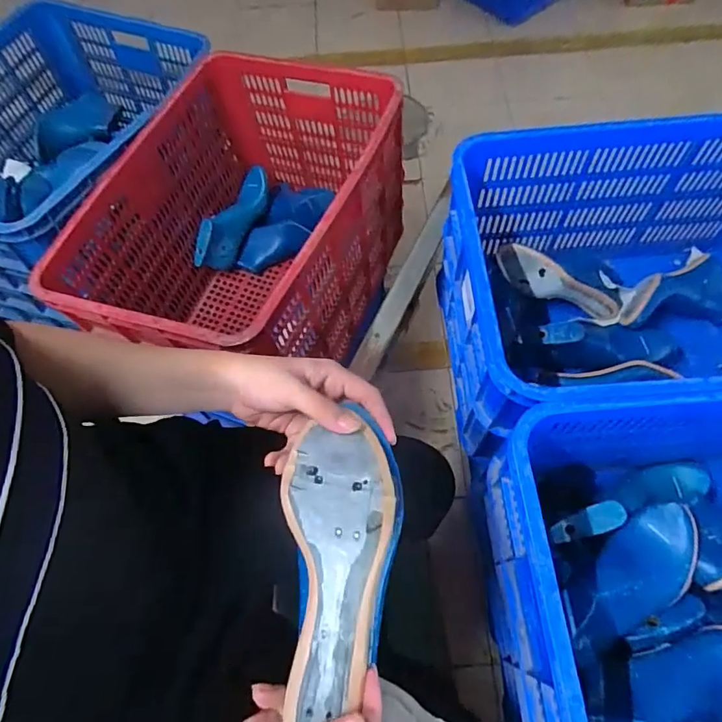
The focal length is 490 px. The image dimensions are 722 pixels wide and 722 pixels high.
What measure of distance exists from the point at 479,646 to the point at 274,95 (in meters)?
1.381

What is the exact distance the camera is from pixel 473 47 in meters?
2.461

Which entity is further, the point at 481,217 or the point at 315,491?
the point at 481,217

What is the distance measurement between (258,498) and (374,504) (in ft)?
0.951

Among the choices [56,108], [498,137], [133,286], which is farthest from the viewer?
[56,108]

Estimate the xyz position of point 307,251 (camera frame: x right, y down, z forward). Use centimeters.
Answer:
(-8.1, -16.6, 74.2)

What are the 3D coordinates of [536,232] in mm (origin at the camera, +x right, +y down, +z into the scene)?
(327, -240, 908)

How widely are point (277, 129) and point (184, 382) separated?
89.0 cm

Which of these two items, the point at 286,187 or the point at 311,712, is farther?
the point at 286,187

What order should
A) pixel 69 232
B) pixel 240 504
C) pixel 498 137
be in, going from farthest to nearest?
pixel 69 232 → pixel 498 137 → pixel 240 504

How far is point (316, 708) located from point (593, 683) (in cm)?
42.6

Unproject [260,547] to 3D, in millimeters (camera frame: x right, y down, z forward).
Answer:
(-122, 225, 591)

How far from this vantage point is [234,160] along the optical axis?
4.045ft

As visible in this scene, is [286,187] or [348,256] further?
[286,187]

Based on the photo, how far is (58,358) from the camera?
0.441 meters

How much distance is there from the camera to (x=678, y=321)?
3.027ft

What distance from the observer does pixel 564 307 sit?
0.908 m

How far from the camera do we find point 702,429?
0.615 metres

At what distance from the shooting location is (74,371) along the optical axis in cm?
45.1

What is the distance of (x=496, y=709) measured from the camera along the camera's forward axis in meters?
1.131

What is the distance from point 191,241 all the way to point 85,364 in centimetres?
75.5

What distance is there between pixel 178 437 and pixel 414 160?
72.06 inches

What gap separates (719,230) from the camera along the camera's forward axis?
0.925 m
